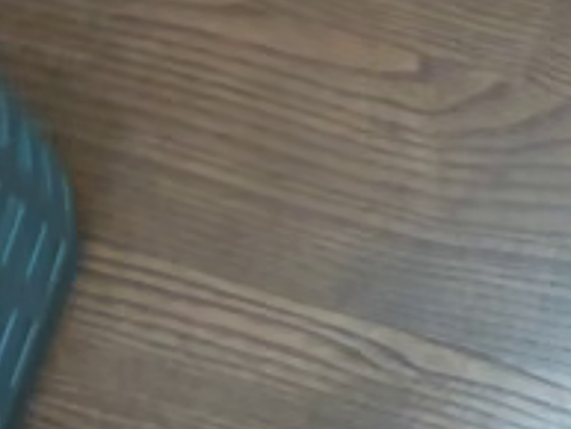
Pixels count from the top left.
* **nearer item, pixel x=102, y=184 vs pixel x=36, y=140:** pixel x=36, y=140
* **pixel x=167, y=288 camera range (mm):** 427
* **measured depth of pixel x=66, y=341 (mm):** 428
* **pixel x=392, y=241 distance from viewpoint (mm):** 415
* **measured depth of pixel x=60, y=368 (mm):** 425
